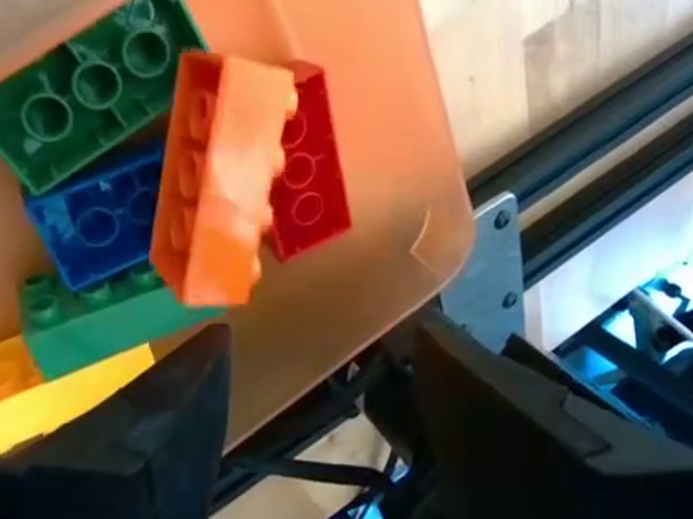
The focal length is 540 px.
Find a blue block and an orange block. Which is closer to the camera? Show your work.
Blue block: pixel (91, 217), depth ≈ 16.0 cm
Orange block: pixel (235, 93), depth ≈ 12.9 cm
Depths: 12.9 < 16.0
Closer: orange block
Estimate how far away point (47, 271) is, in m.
0.181
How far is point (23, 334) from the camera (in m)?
0.160
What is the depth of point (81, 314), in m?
0.163
